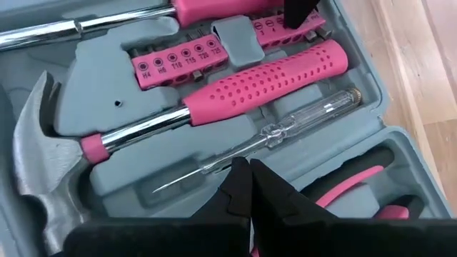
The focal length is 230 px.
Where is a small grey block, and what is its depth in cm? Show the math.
Location: (233, 28)
Endpoints: (228, 18), (248, 66)
Size in the image = √((248 - 228)² + (66 - 18)²) = 52 px
Real size ≈ 3.0 cm
Depth = focal length × real size / size in the image = 230 × 3.0 / 52 = 13.3 cm
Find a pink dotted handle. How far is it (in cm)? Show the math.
Location: (241, 92)
Endpoints: (259, 66), (273, 99)
Size in the image = √((273 - 259)² + (99 - 66)²) = 36 px
Real size ≈ 2.0 cm
Depth = focal length × real size / size in the image = 230 × 2.0 / 36 = 12.8 cm
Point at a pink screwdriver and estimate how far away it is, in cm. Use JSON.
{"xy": [27, 36], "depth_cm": 10.9}
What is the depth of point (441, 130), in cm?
18.4
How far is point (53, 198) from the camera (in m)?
0.092
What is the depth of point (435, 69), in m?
0.196
